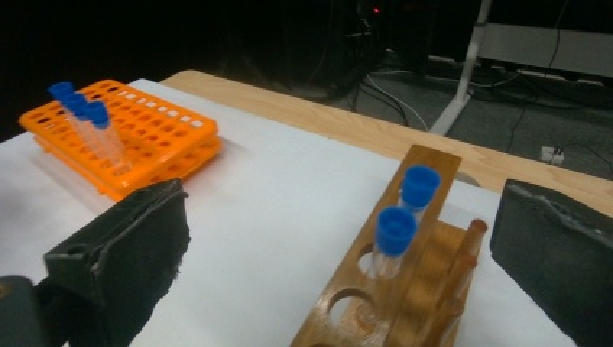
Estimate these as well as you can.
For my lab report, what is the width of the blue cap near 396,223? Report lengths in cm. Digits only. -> 1.4
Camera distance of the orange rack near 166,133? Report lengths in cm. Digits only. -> 33.5
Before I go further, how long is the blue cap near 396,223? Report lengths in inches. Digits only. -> 0.8
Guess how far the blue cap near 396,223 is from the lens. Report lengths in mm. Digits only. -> 133
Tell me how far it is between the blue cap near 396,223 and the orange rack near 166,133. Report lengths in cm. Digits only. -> 28.3
